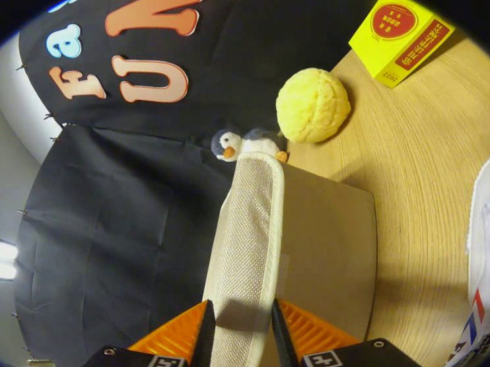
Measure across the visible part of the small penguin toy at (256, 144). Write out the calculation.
Physical span ~ 21.1 cm
Endpoints: (211, 144), (286, 145)
Apparent span = sqrt((286 - 211)**2 + (145 - 144)**2) = 75 px
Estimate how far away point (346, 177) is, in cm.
32.2
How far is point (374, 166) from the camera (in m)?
0.26
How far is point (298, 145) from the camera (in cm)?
53.8
